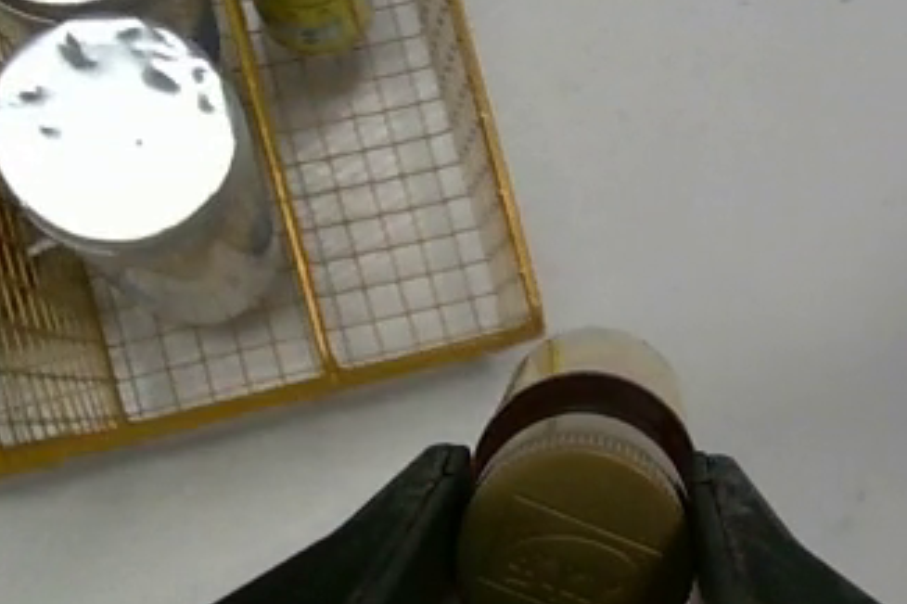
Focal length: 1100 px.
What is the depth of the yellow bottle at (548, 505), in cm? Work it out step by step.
True size ≈ 2.6 cm
Edge pixels: (468, 505), (685, 505)
Size in pixels = 685 - 468 = 217 px
Distance = focal length * true size / size in pixels = 1100 * 2.6 / 217 = 13.2 cm
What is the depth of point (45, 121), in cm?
25.7
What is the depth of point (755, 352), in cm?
50.3
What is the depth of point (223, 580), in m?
0.44
